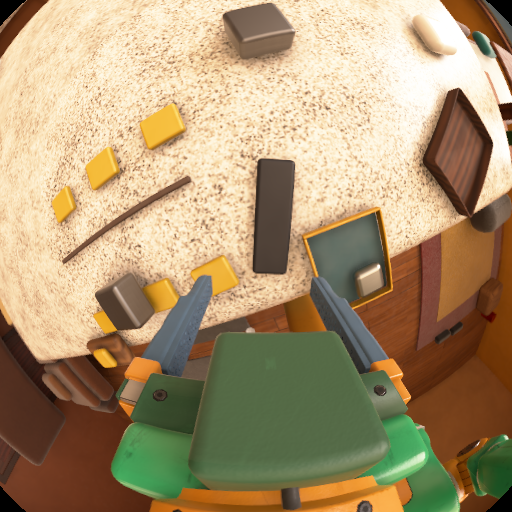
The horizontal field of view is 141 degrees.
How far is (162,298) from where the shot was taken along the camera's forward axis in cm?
30.2

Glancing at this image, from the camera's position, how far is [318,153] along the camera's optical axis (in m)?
0.25

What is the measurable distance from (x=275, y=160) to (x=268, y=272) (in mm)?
153

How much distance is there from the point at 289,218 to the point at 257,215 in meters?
0.04

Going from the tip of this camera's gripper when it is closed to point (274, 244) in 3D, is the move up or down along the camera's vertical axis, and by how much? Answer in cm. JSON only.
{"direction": "up", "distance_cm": 4.0}

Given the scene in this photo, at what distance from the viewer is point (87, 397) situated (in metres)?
1.16

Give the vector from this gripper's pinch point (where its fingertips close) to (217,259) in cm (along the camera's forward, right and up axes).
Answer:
(11.7, -5.8, 1.9)

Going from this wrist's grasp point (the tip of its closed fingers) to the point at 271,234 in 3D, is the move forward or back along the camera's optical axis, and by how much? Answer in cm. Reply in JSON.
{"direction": "forward", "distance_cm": 10.7}

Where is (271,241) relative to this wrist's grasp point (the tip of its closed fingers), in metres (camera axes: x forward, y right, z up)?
(0.110, 0.016, 0.044)

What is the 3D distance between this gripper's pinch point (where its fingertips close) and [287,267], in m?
0.14

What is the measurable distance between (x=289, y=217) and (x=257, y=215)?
42 millimetres

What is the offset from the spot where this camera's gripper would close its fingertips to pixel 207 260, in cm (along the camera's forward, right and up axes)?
(13.1, -7.6, 1.8)

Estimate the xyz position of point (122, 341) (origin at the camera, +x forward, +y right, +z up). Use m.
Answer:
(0.342, -0.276, -0.177)

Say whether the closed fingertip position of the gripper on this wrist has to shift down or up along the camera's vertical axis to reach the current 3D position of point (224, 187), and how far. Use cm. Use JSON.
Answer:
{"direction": "up", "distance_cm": 11.6}

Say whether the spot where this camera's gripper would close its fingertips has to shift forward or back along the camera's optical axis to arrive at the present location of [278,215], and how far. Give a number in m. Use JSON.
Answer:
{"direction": "forward", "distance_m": 0.099}

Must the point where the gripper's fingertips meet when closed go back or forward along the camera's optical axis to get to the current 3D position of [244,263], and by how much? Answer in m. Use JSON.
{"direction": "forward", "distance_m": 0.133}

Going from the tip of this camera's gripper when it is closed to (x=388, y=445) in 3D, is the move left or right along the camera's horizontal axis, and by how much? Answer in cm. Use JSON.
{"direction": "right", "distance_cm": 1.6}

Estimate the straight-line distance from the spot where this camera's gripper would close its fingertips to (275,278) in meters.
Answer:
0.14

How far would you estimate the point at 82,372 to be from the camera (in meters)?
1.21

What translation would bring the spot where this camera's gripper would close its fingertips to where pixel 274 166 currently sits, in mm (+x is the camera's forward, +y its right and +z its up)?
(79, 19, 138)
